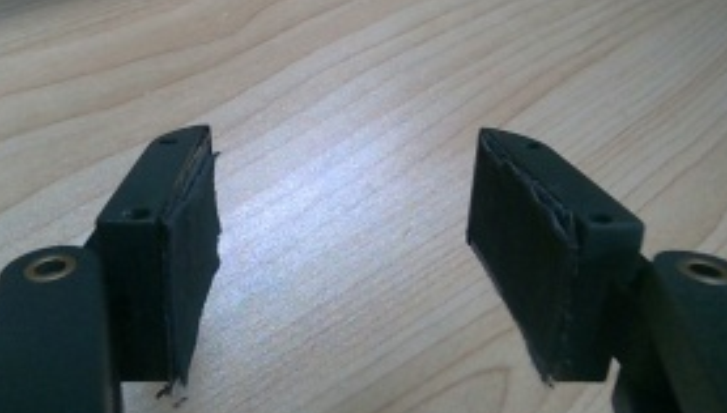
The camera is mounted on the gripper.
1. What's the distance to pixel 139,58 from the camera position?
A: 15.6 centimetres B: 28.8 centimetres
A
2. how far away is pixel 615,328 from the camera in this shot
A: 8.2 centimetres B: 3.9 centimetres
A
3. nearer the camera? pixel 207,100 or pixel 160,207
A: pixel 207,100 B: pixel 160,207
B
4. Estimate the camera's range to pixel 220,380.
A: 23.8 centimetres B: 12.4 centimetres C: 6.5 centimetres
B
